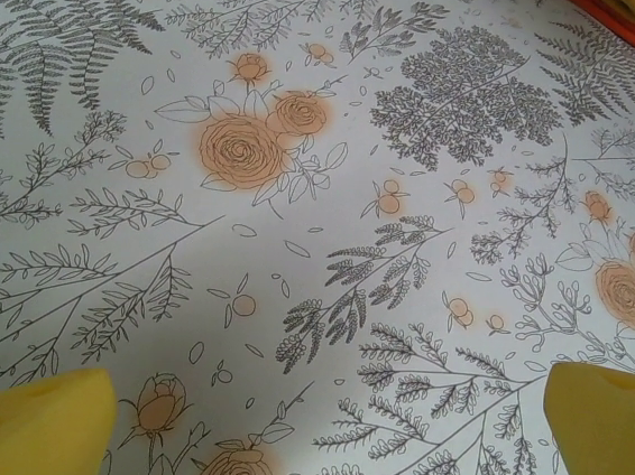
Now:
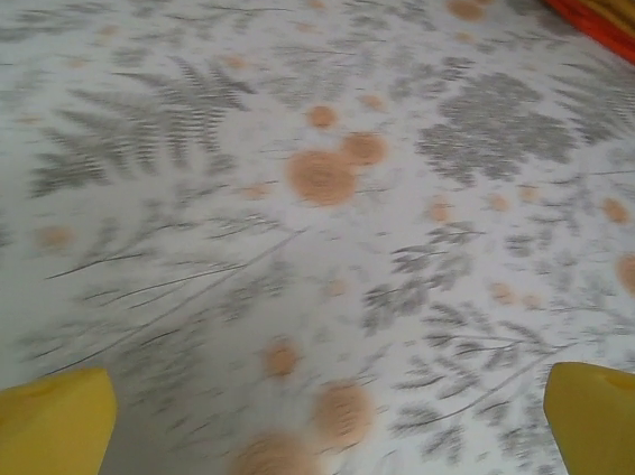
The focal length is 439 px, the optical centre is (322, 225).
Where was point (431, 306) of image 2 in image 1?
[371, 330]
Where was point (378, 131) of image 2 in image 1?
[323, 91]
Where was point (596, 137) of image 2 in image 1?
[582, 114]
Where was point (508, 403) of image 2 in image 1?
[458, 461]
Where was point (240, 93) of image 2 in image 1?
[141, 28]
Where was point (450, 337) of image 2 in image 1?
[392, 372]
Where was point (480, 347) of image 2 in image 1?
[429, 385]
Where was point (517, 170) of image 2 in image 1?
[490, 151]
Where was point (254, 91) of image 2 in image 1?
[161, 26]
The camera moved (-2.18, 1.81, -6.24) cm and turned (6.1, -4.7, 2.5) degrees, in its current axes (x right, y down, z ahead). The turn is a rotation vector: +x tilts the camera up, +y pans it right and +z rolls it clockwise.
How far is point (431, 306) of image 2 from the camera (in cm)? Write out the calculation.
Same point in image 1: (371, 330)
Lens distortion: small
Without the rotation = (371, 330) rotated by (-6.1, 4.7, -2.5) degrees = (416, 380)
Disparity in y = 380 − 306 = 74 px
Pixels from centre = 380 − 225 = 155 px
Depth = (focal length × move down − pixels from centre × move ahead) / disparity = (439 × 1.81 − 155 × (-6.24)) / 74 = (794.59 − (-967.2)) / 74 = 1761.79 / 74 = 23.8 cm
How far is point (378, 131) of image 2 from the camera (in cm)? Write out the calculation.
Same point in image 1: (323, 91)
Lens distortion: small
Without the rotation = (323, 91) rotated by (-6.1, 4.7, -2.5) degrees = (354, 140)
Disparity in x = 354 − 378 = -24 px
Pixels from centre = 354 − 322 = 32 px
Depth = (focal length × move right − pixels from centre × move ahead) / disparity = (439 × (-2.18) − 32 × (-6.24)) / (-24) = (-957.02 − (-199.68)) / (-24) = -757.34 / (-24) = 31.6 cm
